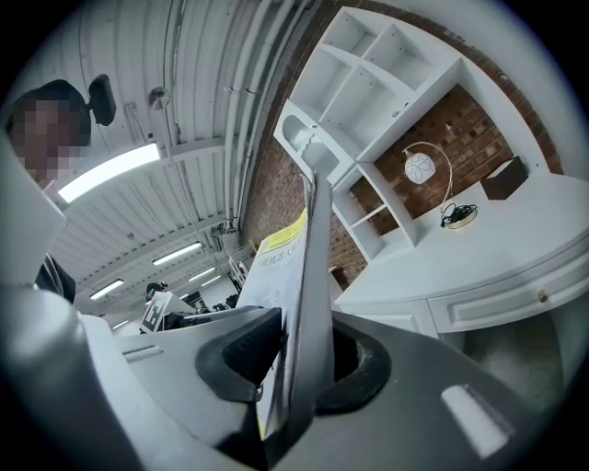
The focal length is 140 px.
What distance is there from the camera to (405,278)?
1.395 ft

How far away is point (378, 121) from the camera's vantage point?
1.927 ft

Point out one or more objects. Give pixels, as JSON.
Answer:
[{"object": "book", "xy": [296, 268]}, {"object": "small globe lamp", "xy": [419, 170]}, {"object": "brown box", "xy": [506, 179]}, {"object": "coiled cord", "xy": [457, 216]}]

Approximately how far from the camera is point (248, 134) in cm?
154.2

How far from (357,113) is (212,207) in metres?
3.07

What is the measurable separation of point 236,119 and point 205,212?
2.19 meters

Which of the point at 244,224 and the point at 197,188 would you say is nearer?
the point at 197,188

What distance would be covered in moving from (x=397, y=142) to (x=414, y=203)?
39.1cm

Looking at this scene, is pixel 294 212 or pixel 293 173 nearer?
pixel 293 173

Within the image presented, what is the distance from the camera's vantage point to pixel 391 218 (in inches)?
33.12

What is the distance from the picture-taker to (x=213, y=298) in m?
3.65

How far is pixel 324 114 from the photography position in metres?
0.61

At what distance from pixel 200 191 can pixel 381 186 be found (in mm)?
2718

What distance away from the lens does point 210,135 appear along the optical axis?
1.41 m

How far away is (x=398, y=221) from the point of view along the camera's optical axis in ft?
1.85

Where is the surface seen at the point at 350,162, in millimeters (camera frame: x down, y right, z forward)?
(-378, 283, 623)

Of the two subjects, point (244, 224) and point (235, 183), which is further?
point (244, 224)

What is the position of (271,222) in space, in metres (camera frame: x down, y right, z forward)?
(-0.242, -0.355, 2.198)
